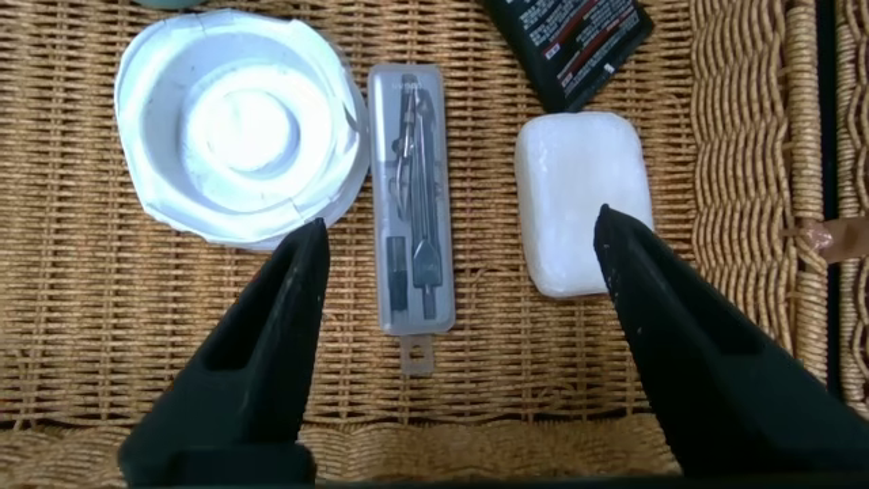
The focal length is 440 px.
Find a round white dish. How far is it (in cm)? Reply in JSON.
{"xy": [243, 125], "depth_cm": 19.3}
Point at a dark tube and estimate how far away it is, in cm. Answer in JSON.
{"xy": [570, 40], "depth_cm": 21.6}
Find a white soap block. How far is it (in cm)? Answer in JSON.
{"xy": [584, 201], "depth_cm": 20.1}
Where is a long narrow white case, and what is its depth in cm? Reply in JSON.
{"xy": [412, 258], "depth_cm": 19.8}
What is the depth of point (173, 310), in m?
0.209
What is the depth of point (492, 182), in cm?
22.5
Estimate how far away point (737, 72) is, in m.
0.204
